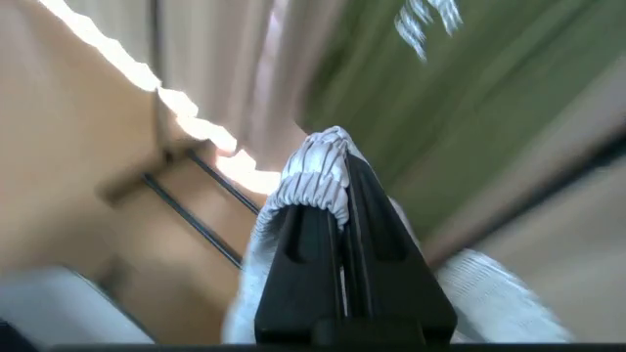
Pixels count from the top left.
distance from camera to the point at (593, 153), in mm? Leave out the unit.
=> 331
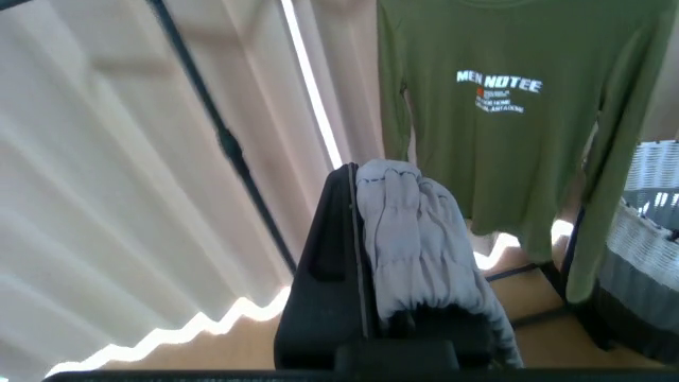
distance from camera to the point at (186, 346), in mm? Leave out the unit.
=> 1361
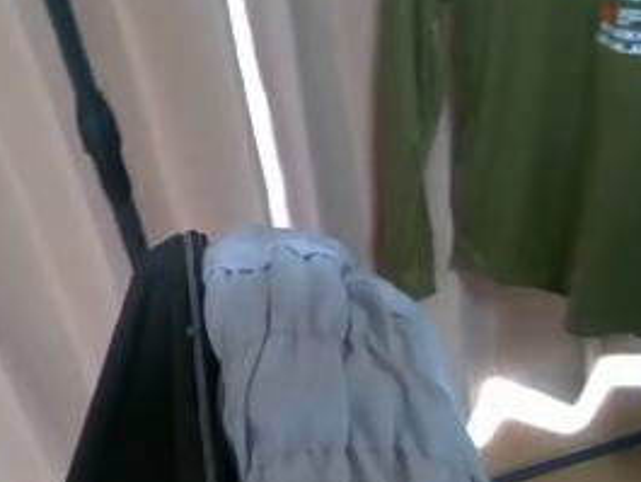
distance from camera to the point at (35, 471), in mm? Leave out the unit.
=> 1159
